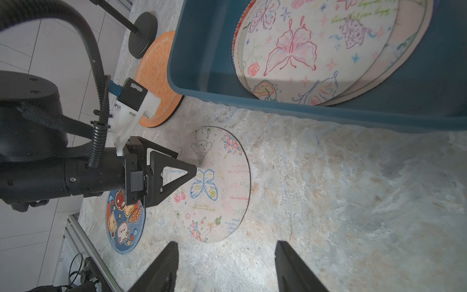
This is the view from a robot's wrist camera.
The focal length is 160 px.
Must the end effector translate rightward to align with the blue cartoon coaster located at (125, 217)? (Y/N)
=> N
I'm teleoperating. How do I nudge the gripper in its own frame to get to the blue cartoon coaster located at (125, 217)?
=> left 10.1 in, down 9.0 in, forward 9.3 in
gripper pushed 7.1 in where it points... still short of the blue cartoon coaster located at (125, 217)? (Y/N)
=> Y
